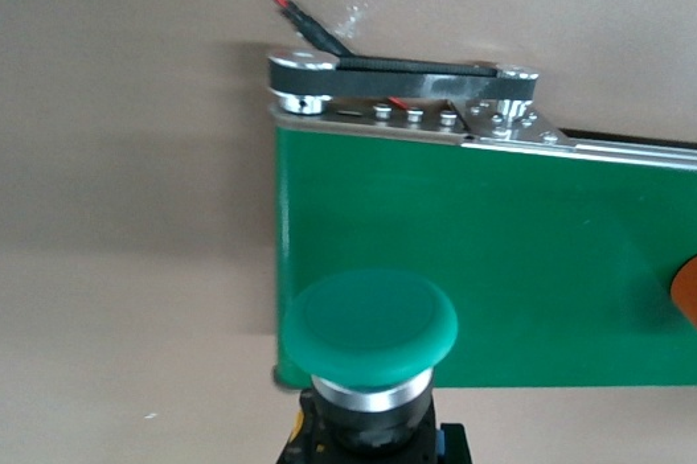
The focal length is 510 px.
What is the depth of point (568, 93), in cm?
28.8
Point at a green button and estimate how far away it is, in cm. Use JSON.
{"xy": [364, 327], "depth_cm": 11.1}
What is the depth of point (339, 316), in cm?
11.4
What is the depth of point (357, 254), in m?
0.246
